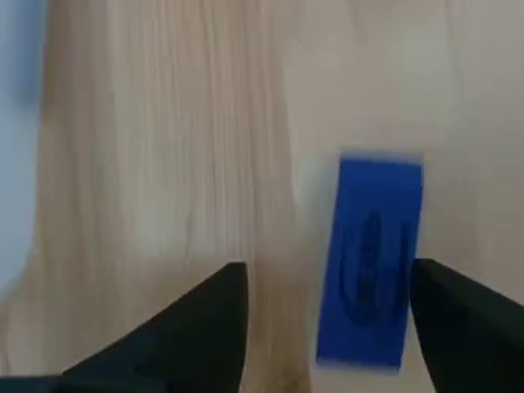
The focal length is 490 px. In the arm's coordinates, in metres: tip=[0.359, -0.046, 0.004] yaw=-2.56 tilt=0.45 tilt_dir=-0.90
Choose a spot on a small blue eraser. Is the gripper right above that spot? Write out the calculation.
Small blue eraser: at (372, 283)
Where the gripper would land: (327, 281)
Gap right in the picture ~ 0.010 m
Gap up in the picture ~ 0.001 m
Picture right, in the arm's axes = (cos(yaw), sin(yaw)) = (cos(-2.56), sin(-2.56)) = (-0.836, -0.549)
Picture up, in the arm's axes = (-sin(yaw), cos(yaw)) = (0.549, -0.836)
Move = gap right * picture right + gap up * picture up = 0.010 * (-0.836, -0.549) + 0.001 * (0.549, -0.836) = (-0.008, -0.006) m
New position = tip + move = (0.359, -0.046) + (-0.008, -0.006) = (0.351, -0.052) m
Distance to move = sqrt((-0.008)**2 + (-0.006)**2) = 0.010 m
Lined up (within 0.02 m)? 0.010 < 0.02, so yes
